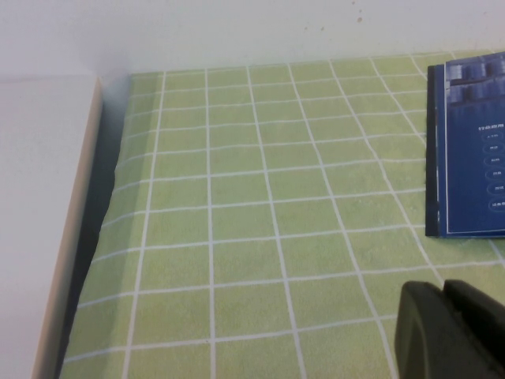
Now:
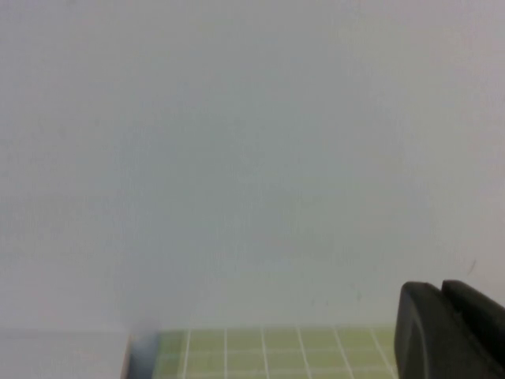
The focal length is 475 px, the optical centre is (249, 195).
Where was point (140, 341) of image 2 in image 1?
[110, 86]
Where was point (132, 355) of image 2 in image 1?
[103, 103]
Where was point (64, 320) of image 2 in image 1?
[17, 62]
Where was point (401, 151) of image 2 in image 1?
out of view
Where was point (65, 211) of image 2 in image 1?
out of view
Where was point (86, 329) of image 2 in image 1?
[45, 74]
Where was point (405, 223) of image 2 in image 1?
out of view
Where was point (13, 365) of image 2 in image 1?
out of view
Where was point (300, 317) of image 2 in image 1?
[289, 50]
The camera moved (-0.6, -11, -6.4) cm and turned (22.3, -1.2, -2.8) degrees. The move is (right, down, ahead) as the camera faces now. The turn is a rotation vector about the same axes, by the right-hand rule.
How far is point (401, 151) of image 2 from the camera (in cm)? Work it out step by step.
Match in image 1: out of view, so can't triangulate
Depth by eye ~ 57.0 cm
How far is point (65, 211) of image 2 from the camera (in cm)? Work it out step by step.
Match in image 1: out of view, so can't triangulate
Depth by eye ~ 57.7 cm
